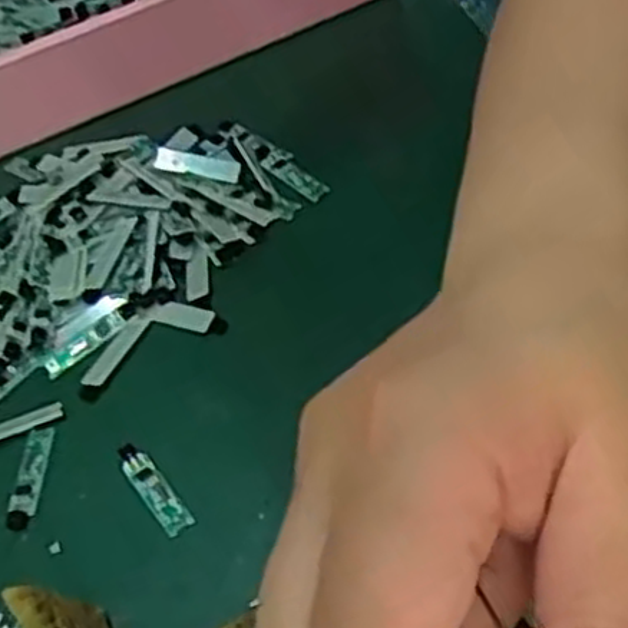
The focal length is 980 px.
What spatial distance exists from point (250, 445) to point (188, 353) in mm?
47

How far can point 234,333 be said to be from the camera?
34.7cm

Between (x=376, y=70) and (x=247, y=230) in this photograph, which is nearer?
(x=247, y=230)

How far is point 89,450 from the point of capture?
13.02 inches

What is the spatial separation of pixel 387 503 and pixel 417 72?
315 mm

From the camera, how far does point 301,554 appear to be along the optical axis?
15.9 cm

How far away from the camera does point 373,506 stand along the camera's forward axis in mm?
149

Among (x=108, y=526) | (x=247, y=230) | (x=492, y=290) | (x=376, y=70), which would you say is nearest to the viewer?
(x=492, y=290)

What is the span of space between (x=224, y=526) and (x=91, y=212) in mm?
145

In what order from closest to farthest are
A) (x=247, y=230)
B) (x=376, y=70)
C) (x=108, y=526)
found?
(x=108, y=526)
(x=247, y=230)
(x=376, y=70)

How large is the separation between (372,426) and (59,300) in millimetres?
230

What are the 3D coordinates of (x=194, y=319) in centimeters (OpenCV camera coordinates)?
(-4.0, 0.2, 35.3)

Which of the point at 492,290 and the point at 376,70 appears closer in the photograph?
the point at 492,290

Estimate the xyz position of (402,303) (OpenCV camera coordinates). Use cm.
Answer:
(3.1, -0.3, 34.3)

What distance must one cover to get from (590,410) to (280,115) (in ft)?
0.96

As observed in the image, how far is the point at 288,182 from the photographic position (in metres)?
0.39

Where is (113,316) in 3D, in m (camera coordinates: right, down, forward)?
(-0.068, 0.002, 0.360)

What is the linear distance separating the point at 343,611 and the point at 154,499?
0.571 ft

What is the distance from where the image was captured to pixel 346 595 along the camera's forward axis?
147 mm

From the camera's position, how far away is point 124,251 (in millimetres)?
373

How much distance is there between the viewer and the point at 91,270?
1.218 ft

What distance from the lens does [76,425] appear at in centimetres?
33.9
